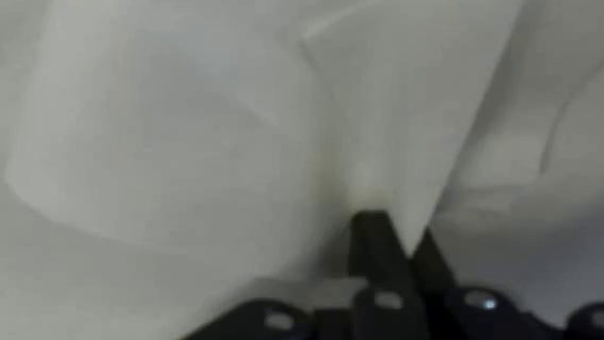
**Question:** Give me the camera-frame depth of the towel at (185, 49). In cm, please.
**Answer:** 13.9 cm.

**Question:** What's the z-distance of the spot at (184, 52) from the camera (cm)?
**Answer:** 13.9 cm.

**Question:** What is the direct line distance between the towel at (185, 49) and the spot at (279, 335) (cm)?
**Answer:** 5.4 cm.

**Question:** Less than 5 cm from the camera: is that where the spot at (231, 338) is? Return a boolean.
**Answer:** False

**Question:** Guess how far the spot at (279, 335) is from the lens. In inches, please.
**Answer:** 4.6 in.

